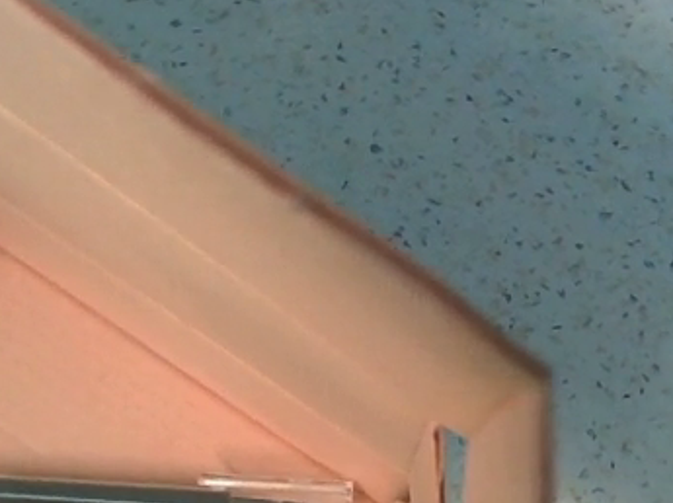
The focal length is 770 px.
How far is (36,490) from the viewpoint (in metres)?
0.20

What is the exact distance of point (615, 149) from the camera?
0.23m

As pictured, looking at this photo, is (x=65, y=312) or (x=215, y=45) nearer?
(x=65, y=312)

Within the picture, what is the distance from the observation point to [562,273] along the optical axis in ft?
0.72

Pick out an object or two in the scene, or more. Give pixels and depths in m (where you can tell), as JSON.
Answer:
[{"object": "box", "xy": [96, 180]}, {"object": "pen", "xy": [77, 496], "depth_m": 0.200}]

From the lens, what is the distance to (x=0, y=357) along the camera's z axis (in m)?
0.21

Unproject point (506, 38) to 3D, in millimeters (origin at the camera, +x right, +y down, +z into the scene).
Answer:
(54, -68, 243)

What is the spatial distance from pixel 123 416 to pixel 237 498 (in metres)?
0.04

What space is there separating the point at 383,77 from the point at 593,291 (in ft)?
0.30

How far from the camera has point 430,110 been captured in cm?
23.6

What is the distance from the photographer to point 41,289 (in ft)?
0.71

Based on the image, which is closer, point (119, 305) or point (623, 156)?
point (119, 305)

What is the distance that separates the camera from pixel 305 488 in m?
0.20

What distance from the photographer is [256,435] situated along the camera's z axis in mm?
203

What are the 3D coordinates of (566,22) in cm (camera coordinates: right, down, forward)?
(7.4, -7.4, 24.4)

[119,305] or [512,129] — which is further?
[512,129]

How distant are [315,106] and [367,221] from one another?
0.132 feet
